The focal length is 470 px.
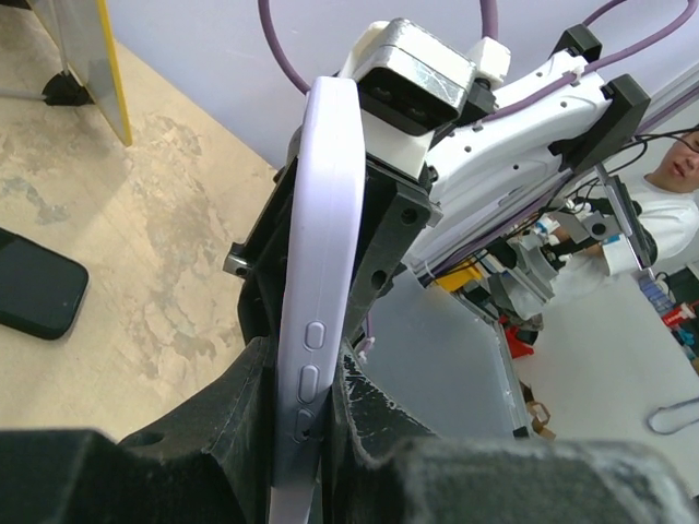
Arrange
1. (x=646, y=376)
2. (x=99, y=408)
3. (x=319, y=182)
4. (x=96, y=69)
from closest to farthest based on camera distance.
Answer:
1. (x=319, y=182)
2. (x=99, y=408)
3. (x=96, y=69)
4. (x=646, y=376)

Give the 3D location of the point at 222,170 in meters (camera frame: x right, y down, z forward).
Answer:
(-0.180, -0.128, 0.654)

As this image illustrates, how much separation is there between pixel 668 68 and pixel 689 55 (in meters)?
0.027

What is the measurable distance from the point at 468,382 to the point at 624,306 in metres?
2.622

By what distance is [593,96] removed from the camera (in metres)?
0.397

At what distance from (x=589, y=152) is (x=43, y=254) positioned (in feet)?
1.609

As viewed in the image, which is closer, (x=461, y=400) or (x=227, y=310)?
(x=227, y=310)

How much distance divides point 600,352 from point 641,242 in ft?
8.154

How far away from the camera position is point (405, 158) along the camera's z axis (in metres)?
0.229

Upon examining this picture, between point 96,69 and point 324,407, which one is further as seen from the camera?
point 96,69

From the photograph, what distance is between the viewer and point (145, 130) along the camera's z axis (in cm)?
57.9

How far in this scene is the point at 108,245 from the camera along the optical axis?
1.437 feet

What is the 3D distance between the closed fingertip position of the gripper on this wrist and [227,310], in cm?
37.9

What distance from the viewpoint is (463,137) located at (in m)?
0.378

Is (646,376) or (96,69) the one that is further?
(646,376)

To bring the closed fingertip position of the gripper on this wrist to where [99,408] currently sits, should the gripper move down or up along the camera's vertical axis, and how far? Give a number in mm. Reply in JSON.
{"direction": "down", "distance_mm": 85}

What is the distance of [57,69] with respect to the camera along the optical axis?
522 mm

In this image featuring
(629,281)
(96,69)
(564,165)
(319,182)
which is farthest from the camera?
(629,281)

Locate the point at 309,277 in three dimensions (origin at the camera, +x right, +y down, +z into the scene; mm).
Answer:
(-8, 3, 89)

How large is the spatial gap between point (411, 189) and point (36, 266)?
0.313 meters

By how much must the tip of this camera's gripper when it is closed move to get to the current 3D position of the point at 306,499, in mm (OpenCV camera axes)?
(5, 31, -36)

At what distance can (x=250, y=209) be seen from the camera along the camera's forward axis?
2.129ft

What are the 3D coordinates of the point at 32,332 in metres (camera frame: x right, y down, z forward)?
(-0.237, 0.053, 0.337)

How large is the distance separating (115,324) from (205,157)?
0.317m

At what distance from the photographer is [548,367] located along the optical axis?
3.033 m

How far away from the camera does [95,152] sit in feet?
1.621

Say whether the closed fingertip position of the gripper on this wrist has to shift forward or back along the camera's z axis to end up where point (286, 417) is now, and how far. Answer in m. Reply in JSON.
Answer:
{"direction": "back", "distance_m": 0.045}
